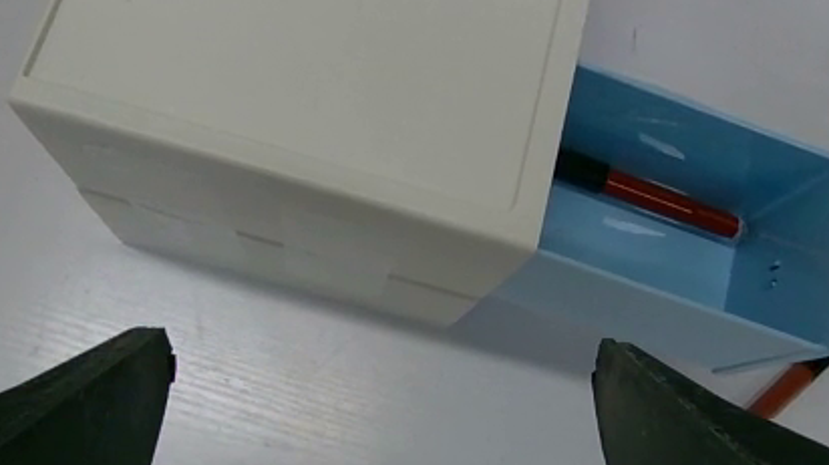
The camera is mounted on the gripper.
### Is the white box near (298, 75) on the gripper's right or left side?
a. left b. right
a. left

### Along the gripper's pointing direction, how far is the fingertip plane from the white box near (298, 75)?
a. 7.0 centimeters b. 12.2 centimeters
b. 12.2 centimeters

